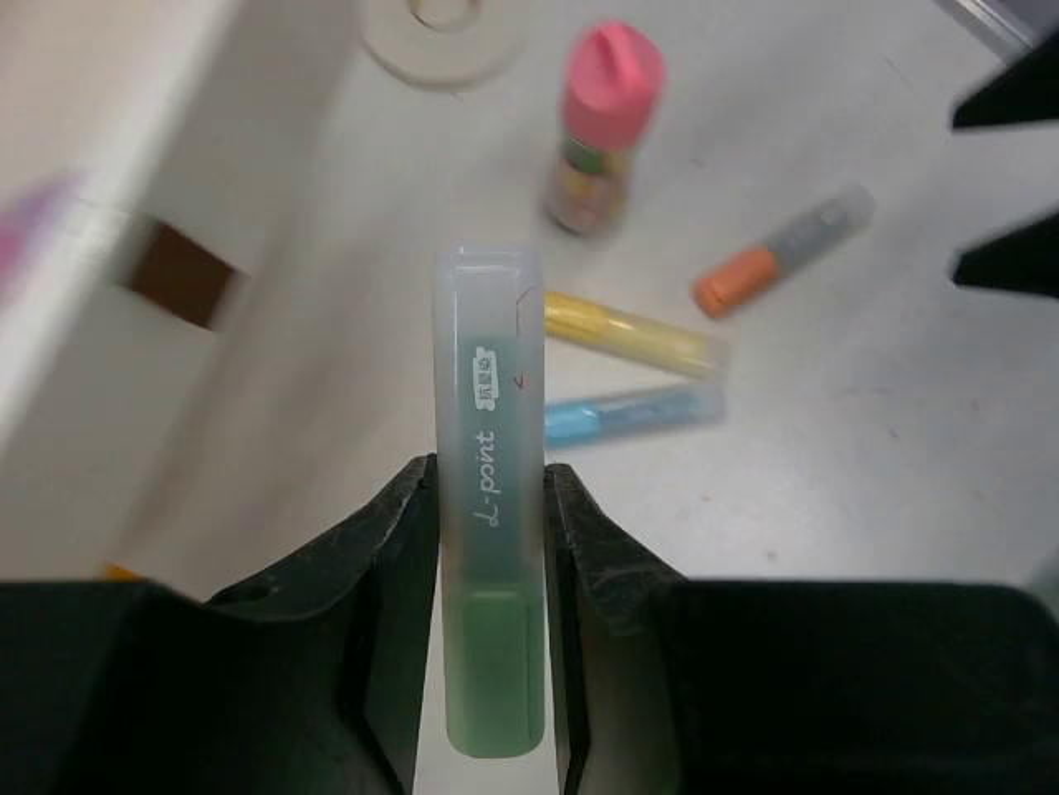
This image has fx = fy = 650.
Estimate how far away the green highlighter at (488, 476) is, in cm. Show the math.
Actual size ≈ 11.3 cm
Edges: (488, 249), (488, 757)
Apparent size = 757 − 249 = 508 px
Depth = focal length × actual size / apparent size = 650 × 11.3 / 508 = 14.5 cm
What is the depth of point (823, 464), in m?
0.37
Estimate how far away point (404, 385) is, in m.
0.38
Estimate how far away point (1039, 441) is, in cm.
37.0
